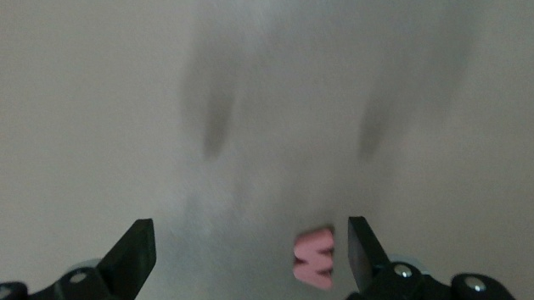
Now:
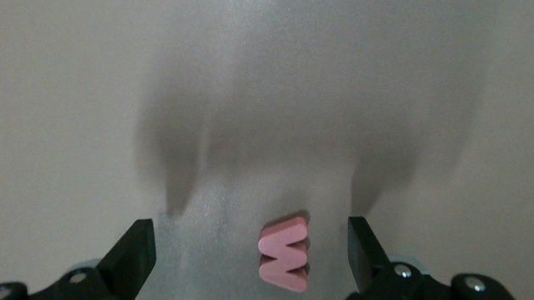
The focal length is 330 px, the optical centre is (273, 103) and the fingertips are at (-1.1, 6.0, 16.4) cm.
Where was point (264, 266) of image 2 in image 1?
[298, 268]
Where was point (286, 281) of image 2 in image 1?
[315, 281]
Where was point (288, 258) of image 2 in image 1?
[317, 262]
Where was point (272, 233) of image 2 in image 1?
[304, 241]
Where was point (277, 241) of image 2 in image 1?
[308, 248]
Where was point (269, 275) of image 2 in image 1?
[302, 275]
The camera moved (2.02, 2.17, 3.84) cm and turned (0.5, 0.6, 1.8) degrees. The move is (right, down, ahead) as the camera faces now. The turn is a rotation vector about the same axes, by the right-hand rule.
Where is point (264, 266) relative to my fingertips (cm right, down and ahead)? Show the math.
In image 1: (298, 268)
Lens distortion: small
Corrected for the turn = (298, 268) rotated by (-0.5, -0.6, -1.8) degrees = (300, 271)
Shift in x = 300 - 264 = 36 px
Pixels from centre = 300 - 273 = 27 px
Depth = (focal length × move right - pixels from centre × move ahead) / shift = (330 × 2.02 - 27 × 3.84) / 36 = (666.6 - 103.68) / 36 = 562.92 / 36 = 15.6 cm
Right of the camera = (x - centre x) × depth / focal length = (264 - 273) × 15.6 / 330 = -0.4 cm
Down from the camera = (y - centre y) × depth / focal length = (266 - 103) × 15.6 / 330 = 7.7 cm
Offset = (right, down, depth) - fingertips = (-0.4, 7.7, 15.6) - (-1.1, 6.0, 16.4) = (0.7, 1.7, -0.8) cm
Between the fingers? maybe
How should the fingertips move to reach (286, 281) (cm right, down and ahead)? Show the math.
In image 1: (315, 281)
Lens distortion: small
Corrected for the turn = (315, 281) rotated by (-0.5, -0.6, -1.8) degrees = (317, 283)
Shift in x = 317 - 286 = 31 px
Pixels from centre = 317 - 273 = 44 px
Depth = (focal length × move right - pixels from centre × move ahead) / shift = (330 × 2.02 - 44 × 3.84) / 31 = (666.6 - 168.96) / 31 = 497.64 / 31 = 16.1 cm
Right of the camera = (x - centre x) × depth / focal length = (286 - 273) × 16.1 / 330 = 0.6 cm
Down from the camera = (y - centre y) × depth / focal length = (281 - 103) × 16.1 / 330 = 8.7 cm
Offset = (right, down, depth) - fingertips = (0.6, 8.7, 16.1) - (-1.1, 6.0, 16.4) = (1.7, 2.7, -0.3) cm
Between the fingers? no
